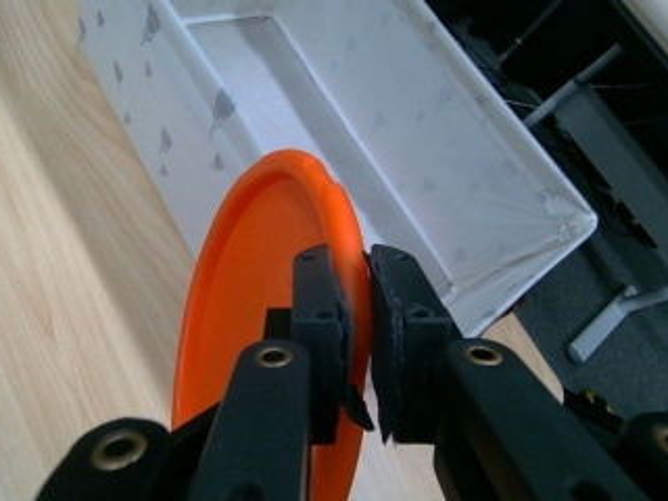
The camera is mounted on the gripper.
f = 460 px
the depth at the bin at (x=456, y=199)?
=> 52.4 cm
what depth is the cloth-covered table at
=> not visible
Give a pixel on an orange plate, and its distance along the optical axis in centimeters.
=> (x=255, y=280), 20.8 cm
